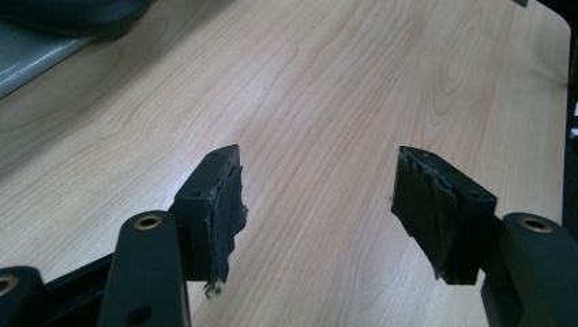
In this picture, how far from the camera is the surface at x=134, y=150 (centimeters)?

17.4 cm

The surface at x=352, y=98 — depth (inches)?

9.3 in

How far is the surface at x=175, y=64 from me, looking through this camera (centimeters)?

20.8 cm

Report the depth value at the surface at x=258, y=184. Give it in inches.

7.3 in

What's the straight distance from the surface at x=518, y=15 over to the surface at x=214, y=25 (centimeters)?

38.4 cm

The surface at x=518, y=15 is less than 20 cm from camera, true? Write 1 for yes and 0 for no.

0

